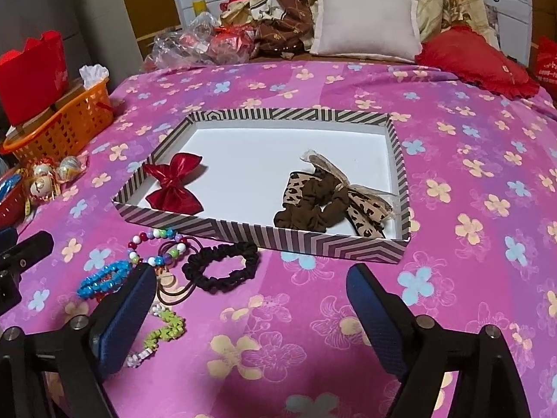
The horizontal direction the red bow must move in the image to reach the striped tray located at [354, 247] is right.
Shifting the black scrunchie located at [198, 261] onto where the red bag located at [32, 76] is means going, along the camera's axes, 41.7 cm left, 32.3 cm up and 14.2 cm forward.
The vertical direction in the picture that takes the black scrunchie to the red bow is up.
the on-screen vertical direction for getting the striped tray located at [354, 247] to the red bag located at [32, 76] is up
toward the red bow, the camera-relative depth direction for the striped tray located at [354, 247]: farther
